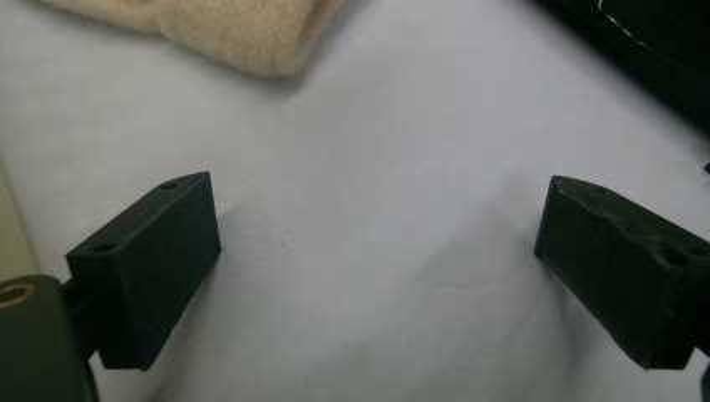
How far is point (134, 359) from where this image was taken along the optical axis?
6.3 centimetres

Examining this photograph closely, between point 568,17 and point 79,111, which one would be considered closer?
point 79,111

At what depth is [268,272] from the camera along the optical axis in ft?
0.31

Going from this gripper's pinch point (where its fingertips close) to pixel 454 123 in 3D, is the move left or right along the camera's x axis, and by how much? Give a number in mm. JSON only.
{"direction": "right", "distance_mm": 23}

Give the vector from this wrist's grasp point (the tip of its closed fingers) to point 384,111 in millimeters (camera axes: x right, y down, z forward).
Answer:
(0, -36, 8)

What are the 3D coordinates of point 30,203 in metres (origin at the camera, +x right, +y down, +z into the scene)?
(-0.091, 0.001, 0.101)

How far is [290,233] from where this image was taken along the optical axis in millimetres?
101

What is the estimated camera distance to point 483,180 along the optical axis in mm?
111

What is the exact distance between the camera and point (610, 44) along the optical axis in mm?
136

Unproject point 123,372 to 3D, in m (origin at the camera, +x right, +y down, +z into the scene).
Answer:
(-0.052, 0.039, 0.081)

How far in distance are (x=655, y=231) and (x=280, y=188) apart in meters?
0.09

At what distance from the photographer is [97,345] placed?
61mm

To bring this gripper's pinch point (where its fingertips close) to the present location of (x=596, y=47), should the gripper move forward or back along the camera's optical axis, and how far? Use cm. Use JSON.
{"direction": "forward", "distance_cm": 2.5}

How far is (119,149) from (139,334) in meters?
0.07

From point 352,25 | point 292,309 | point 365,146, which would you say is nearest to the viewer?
point 292,309

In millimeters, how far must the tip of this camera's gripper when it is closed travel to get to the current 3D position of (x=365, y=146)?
25

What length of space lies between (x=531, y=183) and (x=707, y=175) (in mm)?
59

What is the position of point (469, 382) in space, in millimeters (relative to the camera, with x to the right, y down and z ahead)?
(28, 44, 86)

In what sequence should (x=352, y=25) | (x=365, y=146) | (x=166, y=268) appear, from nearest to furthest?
(x=166, y=268) → (x=365, y=146) → (x=352, y=25)

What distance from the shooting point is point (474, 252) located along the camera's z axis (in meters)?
0.10

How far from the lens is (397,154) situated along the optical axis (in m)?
0.11

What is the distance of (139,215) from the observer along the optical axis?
6.8 centimetres

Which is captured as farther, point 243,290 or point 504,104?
point 504,104

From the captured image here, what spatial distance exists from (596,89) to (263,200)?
12.2 centimetres

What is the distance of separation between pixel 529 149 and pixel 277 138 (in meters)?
0.08

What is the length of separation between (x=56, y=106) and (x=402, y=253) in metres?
0.12

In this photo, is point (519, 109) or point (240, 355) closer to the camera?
point (240, 355)
